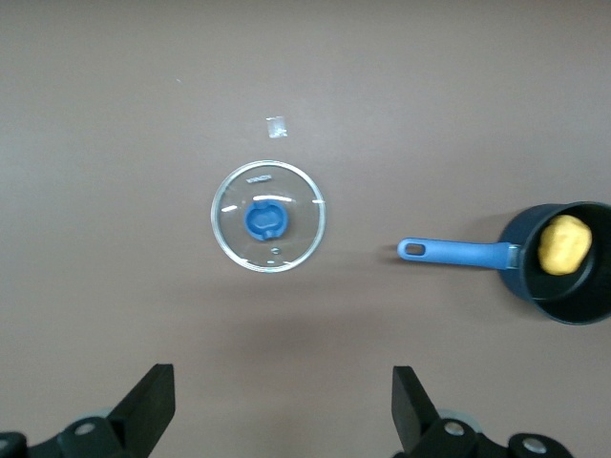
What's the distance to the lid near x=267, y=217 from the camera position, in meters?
Roughly 0.545 meters.
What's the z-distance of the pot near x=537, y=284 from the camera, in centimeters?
Roughly 57.4 centimeters.
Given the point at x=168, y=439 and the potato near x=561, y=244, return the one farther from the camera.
The point at x=168, y=439.
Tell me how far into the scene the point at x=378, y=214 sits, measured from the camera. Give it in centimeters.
Roughly 56.9 centimeters.
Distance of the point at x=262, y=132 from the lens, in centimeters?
Roughly 55.1 centimeters.
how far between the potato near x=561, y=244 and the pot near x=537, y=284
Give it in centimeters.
Roughly 9.2 centimeters.
